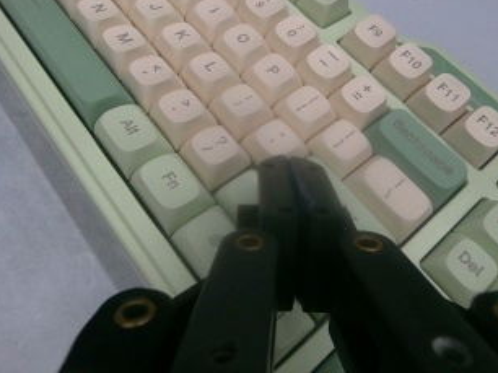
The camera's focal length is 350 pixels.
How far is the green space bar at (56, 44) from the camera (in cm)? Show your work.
Real size ≈ 1.7 cm
Opposite edges: (38, 58), (76, 30)
Size in the image = sqrt((76 - 38)^2 + (58 - 30)^2) = 47 px
Distance = focal length * real size / size in the image = 350 * 1.7 / 47 = 12.7 cm
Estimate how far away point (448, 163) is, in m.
0.120
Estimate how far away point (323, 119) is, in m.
0.126
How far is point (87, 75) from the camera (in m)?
0.121
